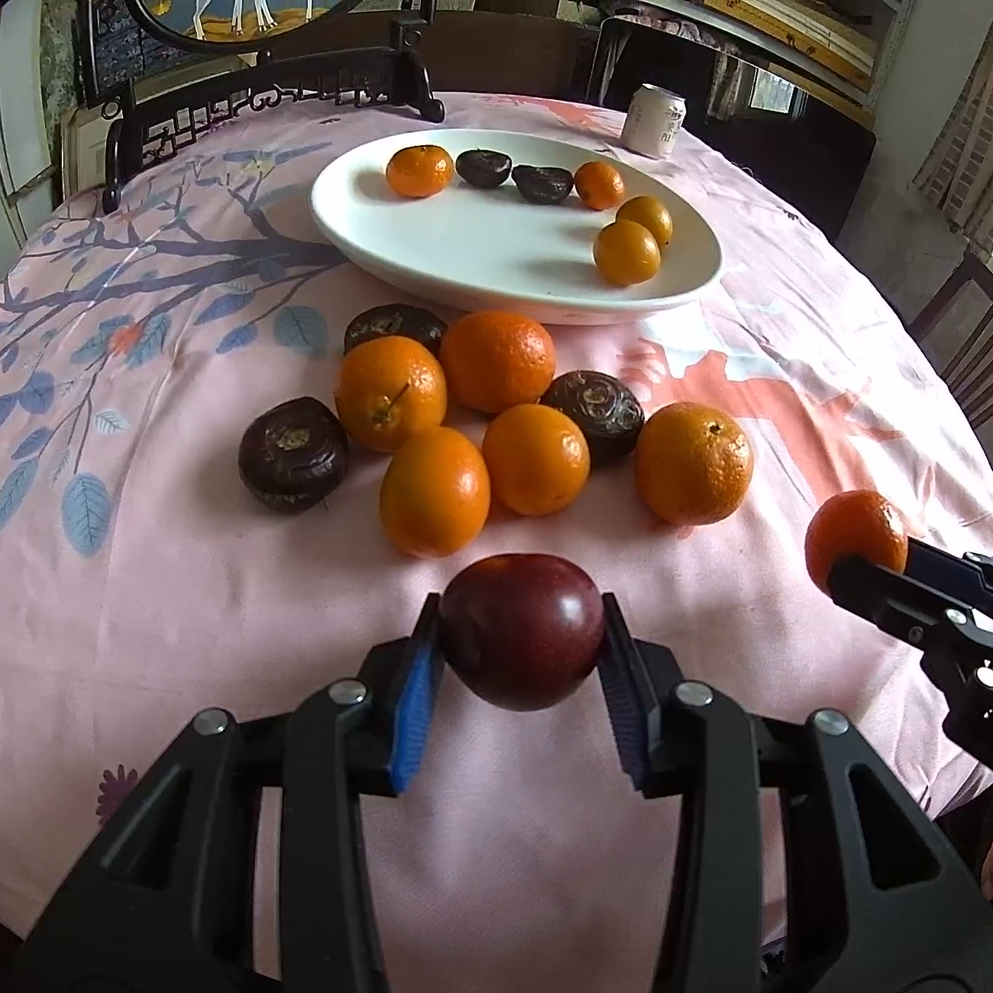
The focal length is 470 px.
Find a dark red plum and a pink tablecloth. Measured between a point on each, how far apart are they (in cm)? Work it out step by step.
Dark red plum: at (520, 632), depth ~ 9.3 cm
Pink tablecloth: at (137, 612), depth ~ 11.7 cm
Offset across the image ~ 13.1 cm
Depth offset = 11.7 - 9.3 = 2.4 cm
Total distance = sqrt(offset across the image**2 + depth offset**2) = sqrt(13.1**2 + 2.4**2) = 13.3 cm
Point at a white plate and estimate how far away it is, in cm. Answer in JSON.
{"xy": [512, 268], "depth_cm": 23.7}
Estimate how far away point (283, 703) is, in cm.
11.5
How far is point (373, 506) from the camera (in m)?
0.156
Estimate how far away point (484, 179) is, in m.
0.282
